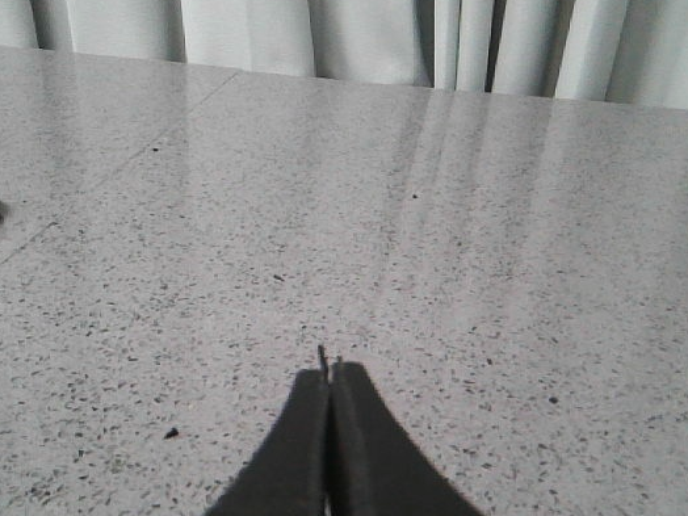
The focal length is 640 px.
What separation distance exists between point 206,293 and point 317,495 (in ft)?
0.692

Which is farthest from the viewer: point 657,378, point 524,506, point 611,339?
point 611,339

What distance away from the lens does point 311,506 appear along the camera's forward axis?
7.2 centimetres

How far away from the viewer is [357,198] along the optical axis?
37.4 cm

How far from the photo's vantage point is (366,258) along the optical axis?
1.024ft

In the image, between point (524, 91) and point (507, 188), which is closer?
point (507, 188)

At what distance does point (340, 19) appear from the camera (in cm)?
63.0

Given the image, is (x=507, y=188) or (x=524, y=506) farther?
(x=507, y=188)

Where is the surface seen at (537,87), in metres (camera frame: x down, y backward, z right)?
(-0.165, -0.623, 0.187)

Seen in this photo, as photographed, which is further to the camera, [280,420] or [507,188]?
[507,188]

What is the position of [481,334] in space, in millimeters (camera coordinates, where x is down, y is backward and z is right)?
(31, -264, 56)

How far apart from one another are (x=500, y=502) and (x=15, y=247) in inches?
9.46

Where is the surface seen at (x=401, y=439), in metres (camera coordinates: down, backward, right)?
(0.024, -0.087, 0.008)

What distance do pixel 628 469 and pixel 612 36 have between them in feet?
1.593

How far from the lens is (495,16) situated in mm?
600

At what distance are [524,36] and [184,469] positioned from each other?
529 millimetres

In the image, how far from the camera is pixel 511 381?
24.0 cm

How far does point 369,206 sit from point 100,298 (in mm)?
158

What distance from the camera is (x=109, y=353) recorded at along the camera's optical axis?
0.239 meters

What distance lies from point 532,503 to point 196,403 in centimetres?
11.1

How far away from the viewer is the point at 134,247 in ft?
1.011

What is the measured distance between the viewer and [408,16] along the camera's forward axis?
24.21 inches

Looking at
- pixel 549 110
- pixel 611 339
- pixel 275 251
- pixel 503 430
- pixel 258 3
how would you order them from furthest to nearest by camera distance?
pixel 258 3, pixel 549 110, pixel 275 251, pixel 611 339, pixel 503 430
